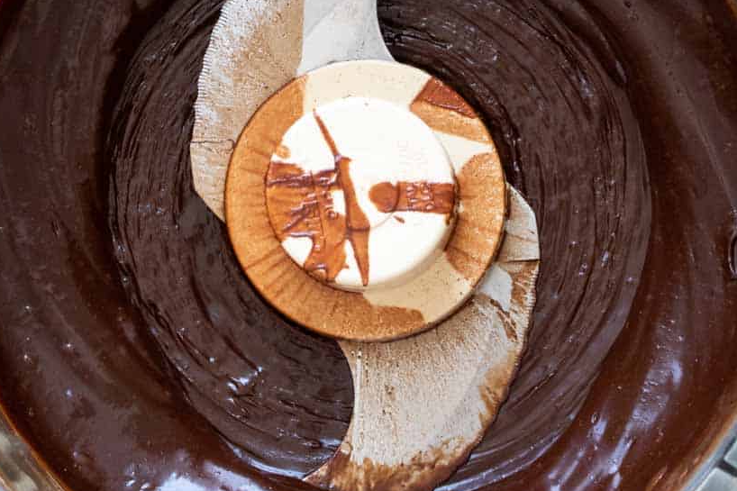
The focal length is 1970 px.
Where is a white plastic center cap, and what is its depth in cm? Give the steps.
Location: (360, 192)
Opposite edges: (318, 106), (404, 278)
Span in the image = sqrt((404 - 318)^2 + (278 - 106)^2) = 192 px
True span ≈ 4.1 cm
Distance from the camera = focal length * true span / span in the image = 1970 * 4.1 / 192 = 42.1 cm
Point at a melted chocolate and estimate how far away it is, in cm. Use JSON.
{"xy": [456, 9], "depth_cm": 43.0}
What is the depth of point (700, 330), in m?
0.414
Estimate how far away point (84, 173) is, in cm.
42.2
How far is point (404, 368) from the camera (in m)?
0.431
